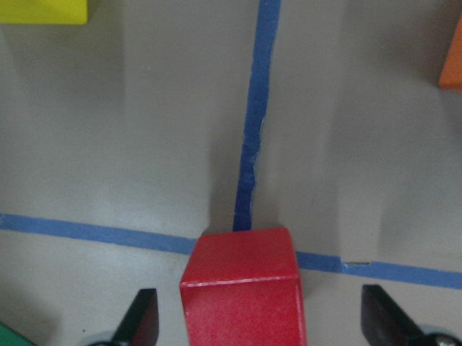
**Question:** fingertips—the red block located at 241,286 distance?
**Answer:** 30 mm

